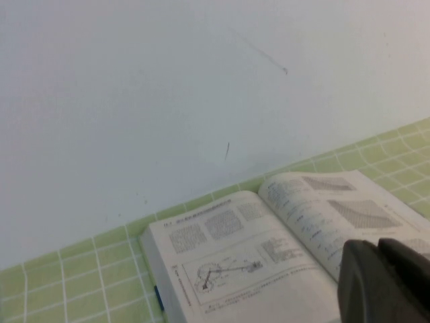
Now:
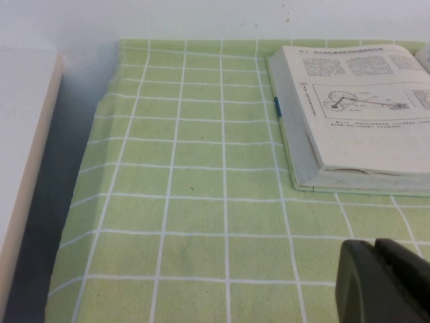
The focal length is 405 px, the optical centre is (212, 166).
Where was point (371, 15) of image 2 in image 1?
[212, 174]
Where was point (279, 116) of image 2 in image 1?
[162, 309]
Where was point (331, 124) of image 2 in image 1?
[205, 311]
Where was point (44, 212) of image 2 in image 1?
out of view
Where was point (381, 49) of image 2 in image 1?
[230, 201]
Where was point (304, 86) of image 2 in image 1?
[175, 270]
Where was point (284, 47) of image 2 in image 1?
[150, 225]
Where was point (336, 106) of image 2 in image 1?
[206, 286]
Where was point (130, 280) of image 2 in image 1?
out of view
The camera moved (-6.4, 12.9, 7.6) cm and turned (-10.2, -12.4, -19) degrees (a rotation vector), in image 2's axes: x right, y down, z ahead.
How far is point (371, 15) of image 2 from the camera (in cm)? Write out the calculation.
Match in image 1: (212, 174)
Lens distortion: small
With the camera's turn undone = (212, 174) rotated by (10.2, 12.4, 19) degrees = (310, 116)
Shift in y = 116 - 15 = 101 px
Pixels from centre = 116 - 166 = -50 px
Depth = (focal length · move down - pixels from centre · move ahead) / shift = (405 · 12.9 - (-50) · 7.6) / 101 = (5224.5 - (-380)) / 101 = 5604.5 / 101 = 55.5 cm
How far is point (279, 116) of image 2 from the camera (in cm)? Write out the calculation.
Match in image 1: (162, 309)
Lens distortion: small
With the camera's turn undone = (162, 309) rotated by (10.2, 12.4, 19) degrees = (219, 223)
Shift in y = 223 - 116 = 107 px
Pixels from centre = 223 - 166 = 57 px
Depth = (focal length · move down - pixels from centre · move ahead) / shift = (405 · 12.9 - 57 · 7.6) / 107 = (5224.5 - 433.2) / 107 = 4791.3 / 107 = 44.8 cm
